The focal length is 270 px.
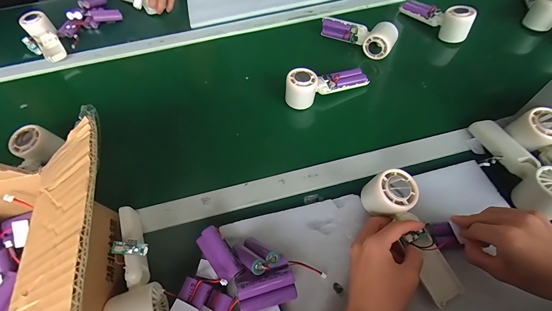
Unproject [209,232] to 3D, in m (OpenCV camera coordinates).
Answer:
(-0.082, 0.096, 0.333)

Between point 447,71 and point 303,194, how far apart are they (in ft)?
1.678

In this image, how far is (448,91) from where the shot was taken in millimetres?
718

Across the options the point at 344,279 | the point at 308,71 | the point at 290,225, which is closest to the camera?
the point at 344,279

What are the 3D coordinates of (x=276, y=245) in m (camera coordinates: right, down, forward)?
(0.001, 0.123, 0.366)

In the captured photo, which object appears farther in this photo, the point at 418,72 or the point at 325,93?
the point at 418,72

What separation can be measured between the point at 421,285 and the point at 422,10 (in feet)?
1.921

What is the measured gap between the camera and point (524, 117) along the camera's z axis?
41.1 cm

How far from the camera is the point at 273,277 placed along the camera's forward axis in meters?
0.303

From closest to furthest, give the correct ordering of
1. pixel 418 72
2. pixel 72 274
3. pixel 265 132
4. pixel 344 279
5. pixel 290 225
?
pixel 72 274 < pixel 344 279 < pixel 290 225 < pixel 265 132 < pixel 418 72

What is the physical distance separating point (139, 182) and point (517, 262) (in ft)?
3.951

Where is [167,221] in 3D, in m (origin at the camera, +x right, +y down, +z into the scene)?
(-0.163, 0.099, 0.402)

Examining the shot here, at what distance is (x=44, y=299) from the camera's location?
17.1cm

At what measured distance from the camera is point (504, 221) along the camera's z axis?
0.281 metres

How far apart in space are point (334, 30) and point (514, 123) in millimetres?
376

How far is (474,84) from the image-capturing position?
0.691 metres

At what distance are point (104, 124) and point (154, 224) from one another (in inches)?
32.38

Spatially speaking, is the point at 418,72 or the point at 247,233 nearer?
the point at 247,233

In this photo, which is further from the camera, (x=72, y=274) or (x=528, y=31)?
(x=528, y=31)

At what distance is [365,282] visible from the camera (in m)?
0.285

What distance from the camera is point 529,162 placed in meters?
0.380

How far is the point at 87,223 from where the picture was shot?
0.181 meters

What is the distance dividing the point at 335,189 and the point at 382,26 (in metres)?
0.371
